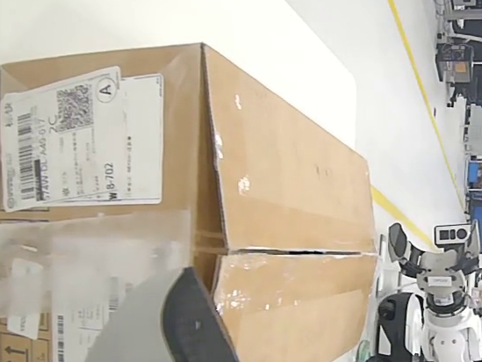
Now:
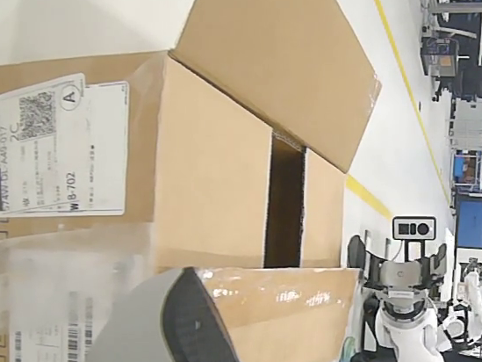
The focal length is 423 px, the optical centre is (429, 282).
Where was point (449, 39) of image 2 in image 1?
[464, 46]
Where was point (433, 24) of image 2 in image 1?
[448, 30]
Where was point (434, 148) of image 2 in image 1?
[448, 153]
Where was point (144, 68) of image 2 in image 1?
[177, 61]
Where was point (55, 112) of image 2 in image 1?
[92, 105]
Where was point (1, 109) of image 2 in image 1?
[39, 102]
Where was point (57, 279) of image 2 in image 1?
[93, 265]
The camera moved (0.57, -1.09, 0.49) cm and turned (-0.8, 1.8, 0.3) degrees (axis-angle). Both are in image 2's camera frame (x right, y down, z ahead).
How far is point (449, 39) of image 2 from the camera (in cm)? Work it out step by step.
In image 1: (464, 46)
Lens distortion: small
Without the rotation = (464, 46) rotated by (0.8, -1.8, -0.3) degrees = (450, 39)
Shift in x = 450 - 449 = 1 px, too small to triangulate
Estimated depth ≈ 513.9 cm
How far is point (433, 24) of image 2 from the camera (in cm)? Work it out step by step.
In image 1: (448, 30)
Lens distortion: small
Without the rotation = (448, 30) rotated by (0.8, -1.8, -0.3) degrees = (433, 22)
Shift in y = 22 - 24 = -2 px, too small to triangulate
Estimated depth ≈ 506.0 cm
